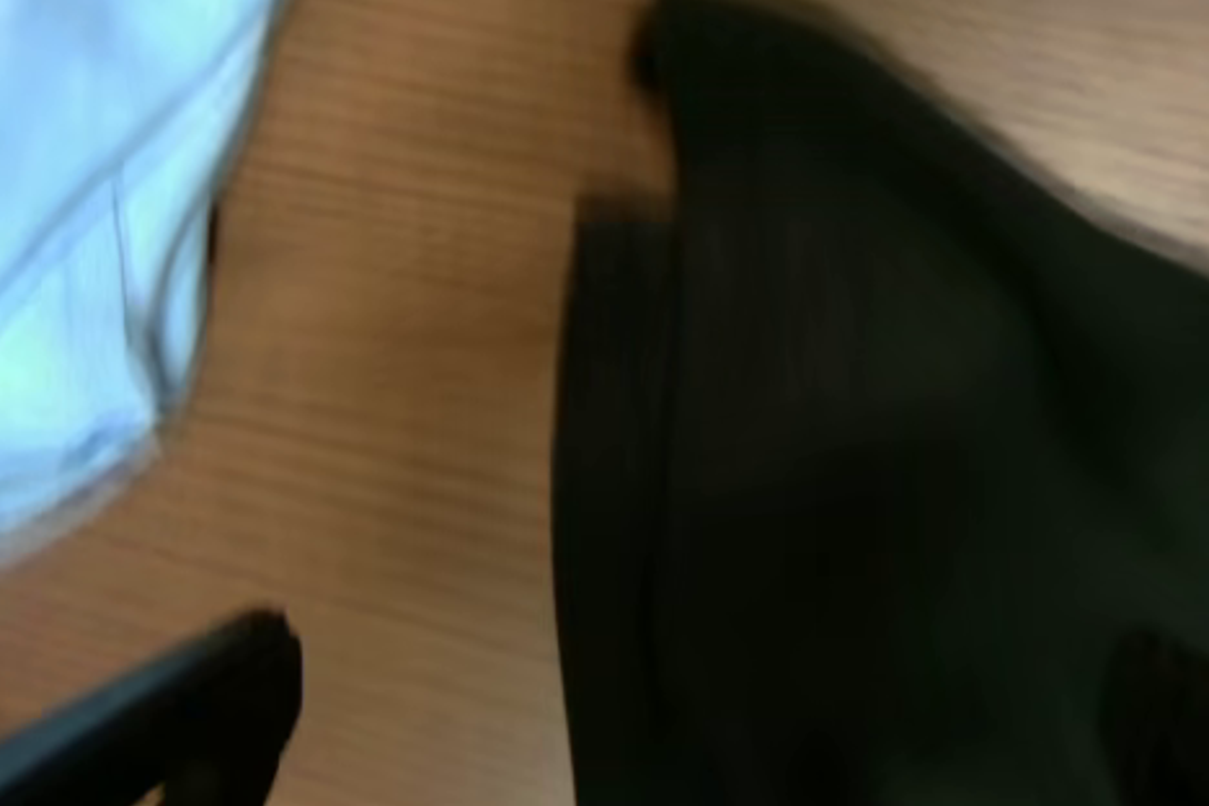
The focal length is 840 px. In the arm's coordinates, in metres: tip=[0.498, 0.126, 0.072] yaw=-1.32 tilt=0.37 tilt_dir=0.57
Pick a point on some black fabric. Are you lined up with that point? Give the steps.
Black fabric: at (957, 450)
Spot straight below the gripper: (745, 490)
Error right in the image ≈ 0.041 m
Error up in the image ≈ 0.009 m
Image right, in the arm's axes = (cos(yaw), sin(yaw)) = (cos(-1.32), sin(-1.32)) = (0.248, -0.969)
Image up, in the arm's axes = (-sin(yaw), cos(yaw)) = (0.969, 0.248)
Move = error right × image right + error up × image up = 0.041 × (0.248, -0.969) + 0.009 × (0.969, 0.248) = (0.019, -0.037) m
Goal = tip + move = (0.498, 0.126) + (0.019, -0.037) = (0.517, 0.089) m
Length of the move = √(0.019² + (-0.037)²) = 0.042 m
Lined up (within 0.02 m)? 0.042 ≥ 0.02, so no
